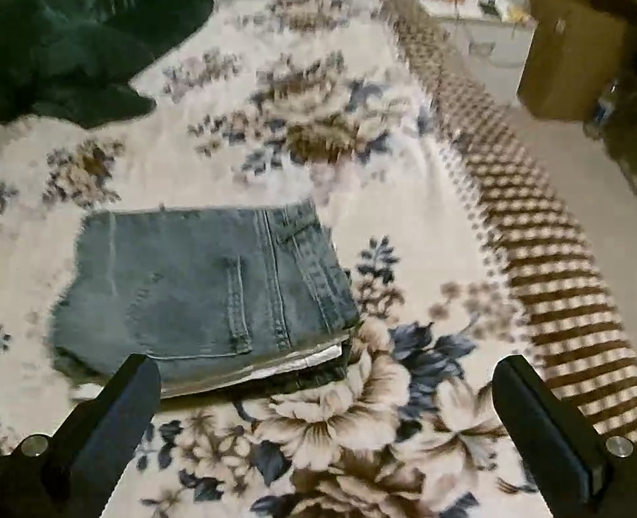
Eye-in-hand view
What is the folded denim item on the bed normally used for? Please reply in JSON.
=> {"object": "folded denim garment", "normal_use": "worn as clothing"}
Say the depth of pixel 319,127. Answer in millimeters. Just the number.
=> 725
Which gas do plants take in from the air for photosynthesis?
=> Carbon dioxide
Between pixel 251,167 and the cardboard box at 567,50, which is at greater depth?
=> cardboard box at 567,50
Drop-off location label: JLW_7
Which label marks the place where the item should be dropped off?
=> JLW_7
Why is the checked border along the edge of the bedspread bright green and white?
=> It isn't green; it's brown and cream.
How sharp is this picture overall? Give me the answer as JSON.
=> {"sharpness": "somewhat soft", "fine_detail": "limited"}
